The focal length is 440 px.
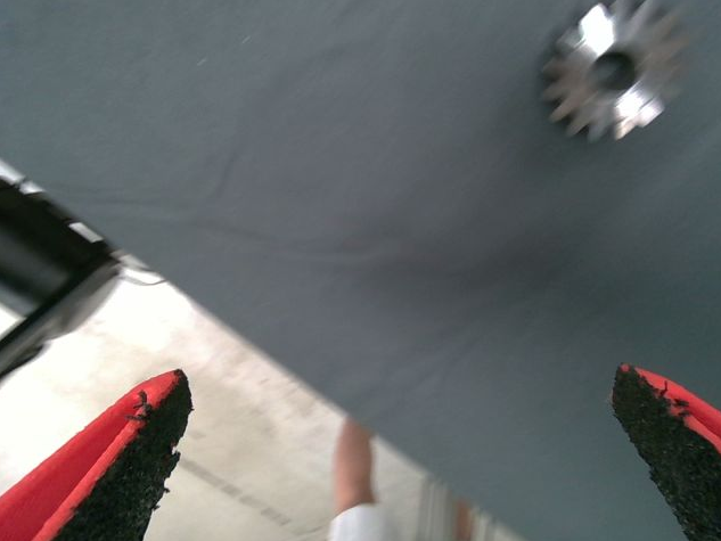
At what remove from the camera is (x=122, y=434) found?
7.2 centimetres

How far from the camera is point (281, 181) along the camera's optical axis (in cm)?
21.3

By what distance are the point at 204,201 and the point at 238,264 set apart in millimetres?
40

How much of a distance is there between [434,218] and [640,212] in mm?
86

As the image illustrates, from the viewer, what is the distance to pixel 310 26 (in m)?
0.17

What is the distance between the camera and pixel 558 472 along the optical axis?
0.28 meters

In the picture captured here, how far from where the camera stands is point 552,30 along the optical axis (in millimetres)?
155

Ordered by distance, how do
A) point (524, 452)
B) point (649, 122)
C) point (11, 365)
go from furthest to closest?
point (11, 365)
point (524, 452)
point (649, 122)

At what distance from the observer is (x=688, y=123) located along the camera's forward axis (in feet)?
0.53

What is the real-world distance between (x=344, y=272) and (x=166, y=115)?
114mm

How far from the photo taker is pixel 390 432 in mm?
300

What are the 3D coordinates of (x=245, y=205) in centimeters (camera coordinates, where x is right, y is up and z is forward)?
(-5.8, 3.3, 22.5)

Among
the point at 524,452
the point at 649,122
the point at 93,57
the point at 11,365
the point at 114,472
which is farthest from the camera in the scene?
the point at 11,365

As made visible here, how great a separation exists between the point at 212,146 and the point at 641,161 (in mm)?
186

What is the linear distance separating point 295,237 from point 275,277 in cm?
3.1

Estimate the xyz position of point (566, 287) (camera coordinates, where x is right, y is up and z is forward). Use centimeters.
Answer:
(9.8, -0.8, 20.8)

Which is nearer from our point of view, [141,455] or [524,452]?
[141,455]

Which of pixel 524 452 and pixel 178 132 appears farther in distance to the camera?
pixel 524 452

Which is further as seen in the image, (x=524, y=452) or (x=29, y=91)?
(x=524, y=452)

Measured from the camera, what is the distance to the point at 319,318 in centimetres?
25.7

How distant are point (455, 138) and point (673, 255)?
10.8 cm

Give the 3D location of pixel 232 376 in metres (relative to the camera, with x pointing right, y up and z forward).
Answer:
(-0.469, -0.390, 1.610)

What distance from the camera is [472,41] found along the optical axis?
6.43 inches
